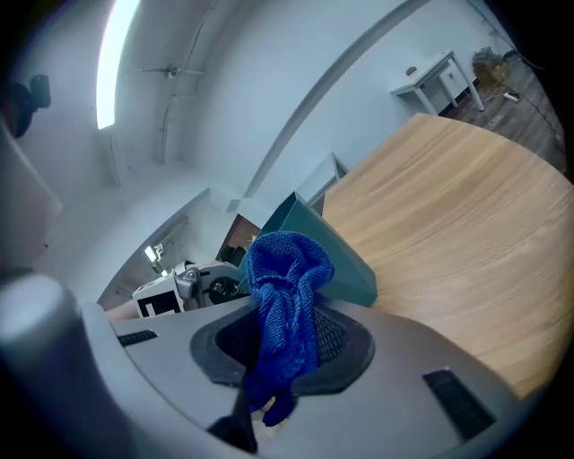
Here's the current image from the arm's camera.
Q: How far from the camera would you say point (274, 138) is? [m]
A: It's about 1.80 m away.
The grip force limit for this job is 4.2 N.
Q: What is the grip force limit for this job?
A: 4.2 N
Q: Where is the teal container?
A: The teal container is on the wooden table.
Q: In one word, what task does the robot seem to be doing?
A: Tidying
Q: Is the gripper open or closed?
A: Closed on a blue cloth
